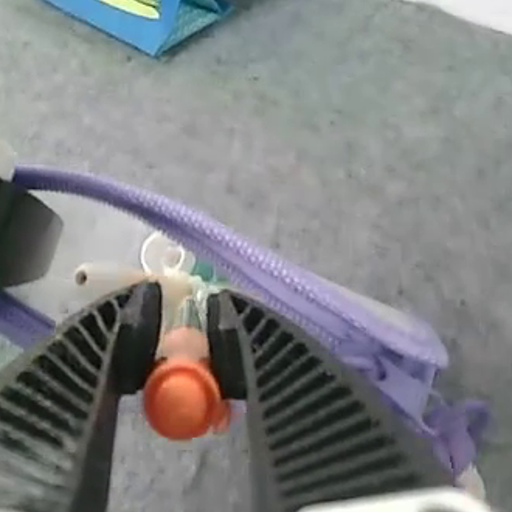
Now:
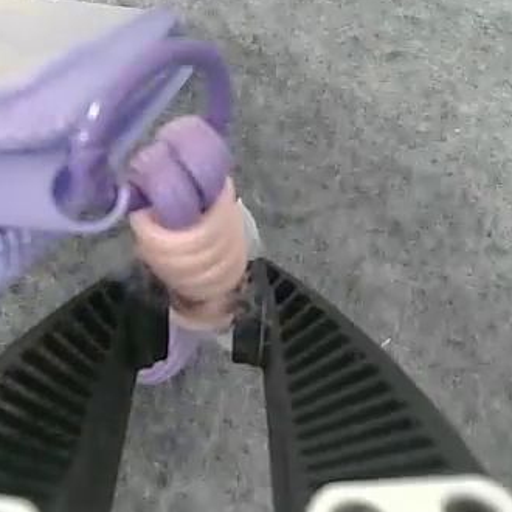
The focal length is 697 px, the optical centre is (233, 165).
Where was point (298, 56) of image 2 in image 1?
[498, 321]
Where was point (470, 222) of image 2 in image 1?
out of view
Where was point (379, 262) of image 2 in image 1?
out of view
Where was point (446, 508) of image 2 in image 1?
on the gripper
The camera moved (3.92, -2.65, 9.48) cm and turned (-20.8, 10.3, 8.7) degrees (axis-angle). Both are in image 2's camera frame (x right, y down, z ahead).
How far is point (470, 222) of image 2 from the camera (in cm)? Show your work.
Same point in image 1: out of view, so can't triangulate
Depth ~ 22.4 cm
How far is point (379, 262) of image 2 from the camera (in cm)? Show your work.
Same point in image 1: out of view, so can't triangulate
Depth ~ 22.1 cm
